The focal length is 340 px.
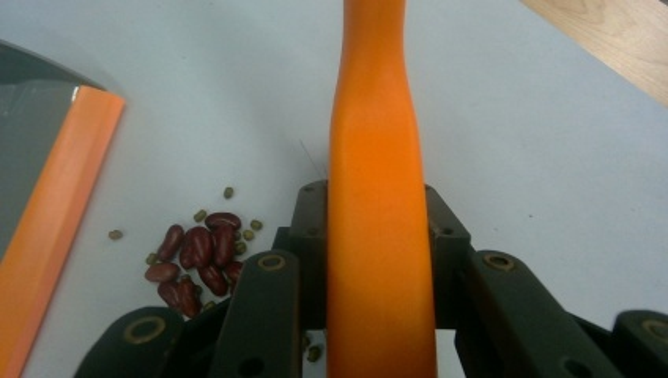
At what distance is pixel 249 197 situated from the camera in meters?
0.145

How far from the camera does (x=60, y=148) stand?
0.135m

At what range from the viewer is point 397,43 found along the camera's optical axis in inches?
3.69

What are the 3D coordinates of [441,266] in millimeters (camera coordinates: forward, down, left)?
(79, 18, -25)

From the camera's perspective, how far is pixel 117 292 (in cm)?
13.0

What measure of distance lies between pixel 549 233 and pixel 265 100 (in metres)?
0.141

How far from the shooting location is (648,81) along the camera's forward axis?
0.682 ft

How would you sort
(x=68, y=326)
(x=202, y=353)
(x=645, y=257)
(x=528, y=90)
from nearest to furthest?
(x=202, y=353) → (x=68, y=326) → (x=645, y=257) → (x=528, y=90)

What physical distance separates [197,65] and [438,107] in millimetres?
118

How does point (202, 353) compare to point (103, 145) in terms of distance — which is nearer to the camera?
point (202, 353)

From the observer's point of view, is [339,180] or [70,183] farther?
[70,183]

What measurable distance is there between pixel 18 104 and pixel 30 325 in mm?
95

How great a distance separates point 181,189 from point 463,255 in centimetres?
11.5

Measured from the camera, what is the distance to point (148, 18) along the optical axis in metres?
0.168

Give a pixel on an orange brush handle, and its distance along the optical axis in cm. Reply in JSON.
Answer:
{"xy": [375, 221], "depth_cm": 7.8}

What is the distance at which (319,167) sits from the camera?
0.151 meters

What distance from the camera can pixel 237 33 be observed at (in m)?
0.170

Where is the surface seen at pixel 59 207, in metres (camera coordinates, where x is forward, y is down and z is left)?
(0.131, 0.007, 0.105)
